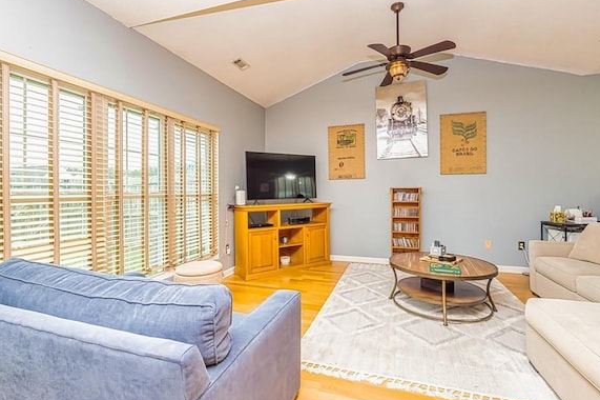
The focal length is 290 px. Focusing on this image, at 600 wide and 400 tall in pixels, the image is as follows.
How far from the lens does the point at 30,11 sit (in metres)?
1.84

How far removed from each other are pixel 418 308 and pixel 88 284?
2694 millimetres

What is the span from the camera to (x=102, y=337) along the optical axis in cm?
84

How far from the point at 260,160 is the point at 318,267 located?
6.05 ft

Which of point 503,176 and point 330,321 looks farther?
point 503,176

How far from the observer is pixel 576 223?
11.3 ft

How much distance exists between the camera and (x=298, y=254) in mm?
4496

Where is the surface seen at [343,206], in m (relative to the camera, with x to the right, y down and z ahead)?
(0.72, 0.11, 4.83)

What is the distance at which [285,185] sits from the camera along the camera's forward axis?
4536 millimetres

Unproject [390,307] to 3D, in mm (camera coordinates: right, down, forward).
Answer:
(891, 1059, 2874)

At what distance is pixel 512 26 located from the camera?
3147mm

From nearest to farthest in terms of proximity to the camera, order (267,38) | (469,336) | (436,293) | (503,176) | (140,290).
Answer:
(140,290)
(469,336)
(436,293)
(267,38)
(503,176)

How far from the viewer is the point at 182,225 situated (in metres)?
3.31

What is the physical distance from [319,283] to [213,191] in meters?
1.84

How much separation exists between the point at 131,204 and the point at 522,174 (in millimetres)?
4888

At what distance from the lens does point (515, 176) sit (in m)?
4.05

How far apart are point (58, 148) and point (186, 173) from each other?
53.9 inches

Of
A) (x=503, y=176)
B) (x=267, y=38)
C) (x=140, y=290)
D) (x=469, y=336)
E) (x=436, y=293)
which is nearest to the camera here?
(x=140, y=290)

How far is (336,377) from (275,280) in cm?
205

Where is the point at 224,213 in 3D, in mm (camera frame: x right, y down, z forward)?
(-1052, 178, 4025)

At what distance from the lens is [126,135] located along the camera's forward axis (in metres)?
2.60

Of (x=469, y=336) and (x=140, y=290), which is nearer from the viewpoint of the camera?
(x=140, y=290)

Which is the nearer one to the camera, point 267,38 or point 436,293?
point 436,293
